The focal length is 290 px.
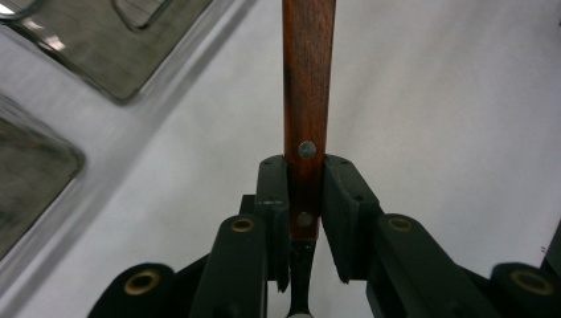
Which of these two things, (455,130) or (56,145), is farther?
(455,130)

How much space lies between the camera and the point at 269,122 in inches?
6.75

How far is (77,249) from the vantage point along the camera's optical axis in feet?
0.507

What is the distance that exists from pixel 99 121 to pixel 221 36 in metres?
0.091

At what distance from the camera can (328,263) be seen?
0.501 feet

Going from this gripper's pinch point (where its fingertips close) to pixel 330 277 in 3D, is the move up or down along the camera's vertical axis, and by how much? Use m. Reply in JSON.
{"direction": "down", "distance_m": 0.055}

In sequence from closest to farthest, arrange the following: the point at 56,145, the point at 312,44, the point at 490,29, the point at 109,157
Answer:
the point at 312,44
the point at 56,145
the point at 109,157
the point at 490,29

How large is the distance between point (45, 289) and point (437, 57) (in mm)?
262

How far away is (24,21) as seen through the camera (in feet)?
0.334

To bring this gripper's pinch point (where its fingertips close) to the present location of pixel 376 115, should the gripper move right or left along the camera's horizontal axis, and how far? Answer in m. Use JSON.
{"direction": "right", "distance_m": 0.048}

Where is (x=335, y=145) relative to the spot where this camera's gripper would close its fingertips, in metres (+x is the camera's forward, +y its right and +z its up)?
(0.055, 0.023, 0.016)

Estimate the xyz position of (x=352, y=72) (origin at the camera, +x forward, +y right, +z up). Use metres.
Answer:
(0.179, 0.045, 0.054)

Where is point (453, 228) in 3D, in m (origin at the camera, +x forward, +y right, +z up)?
(0.158, 0.096, -0.038)

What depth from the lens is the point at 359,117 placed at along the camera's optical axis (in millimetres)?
172

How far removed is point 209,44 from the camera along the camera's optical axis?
0.183 meters

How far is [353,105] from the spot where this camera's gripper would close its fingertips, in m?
0.081

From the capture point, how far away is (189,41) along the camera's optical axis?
184 mm

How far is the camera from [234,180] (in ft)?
0.536

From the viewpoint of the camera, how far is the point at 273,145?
16.8cm

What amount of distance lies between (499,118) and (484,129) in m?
0.012

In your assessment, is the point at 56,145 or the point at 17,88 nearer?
the point at 56,145

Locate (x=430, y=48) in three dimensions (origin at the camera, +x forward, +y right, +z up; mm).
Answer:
(183, 97, 71)

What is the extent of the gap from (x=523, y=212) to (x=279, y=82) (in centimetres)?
15.8

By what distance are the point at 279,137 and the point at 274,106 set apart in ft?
0.064

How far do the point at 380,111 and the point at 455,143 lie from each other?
0.048 m

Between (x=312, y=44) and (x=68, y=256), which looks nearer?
(x=312, y=44)

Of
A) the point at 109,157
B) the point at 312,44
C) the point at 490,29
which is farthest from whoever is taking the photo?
the point at 490,29
